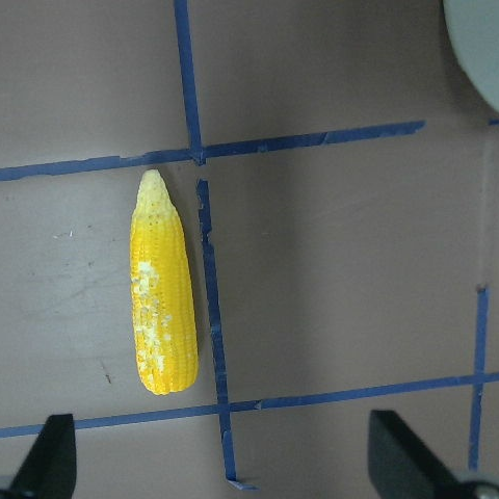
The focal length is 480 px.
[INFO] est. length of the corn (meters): 0.184
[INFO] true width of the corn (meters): 0.048
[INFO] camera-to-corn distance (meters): 0.382
